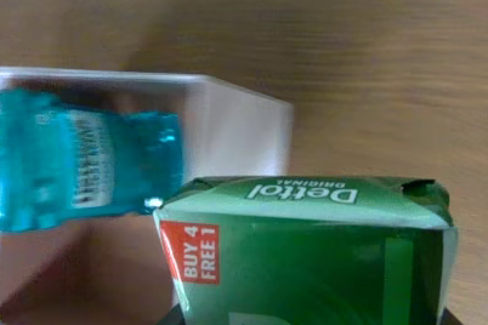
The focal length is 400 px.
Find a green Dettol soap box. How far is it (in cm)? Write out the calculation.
Position in the image: (311, 257)
Edges: (175, 283), (447, 283)
Apparent size = 447 - 175 = 272 px
True size ≈ 5.0 cm
Depth = focal length · true size / apparent size = 400 · 5.0 / 272 = 7.4 cm
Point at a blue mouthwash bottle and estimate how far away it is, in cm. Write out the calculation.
Position in the image: (46, 161)
Edges: (44, 92), (44, 227)
Apparent size = 227 - 92 = 135 px
True size ≈ 7.8 cm
Depth = focal length · true size / apparent size = 400 · 7.8 / 135 = 23.1 cm
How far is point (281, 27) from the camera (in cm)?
27.6
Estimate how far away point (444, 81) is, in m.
0.23
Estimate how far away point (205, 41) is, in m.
0.31
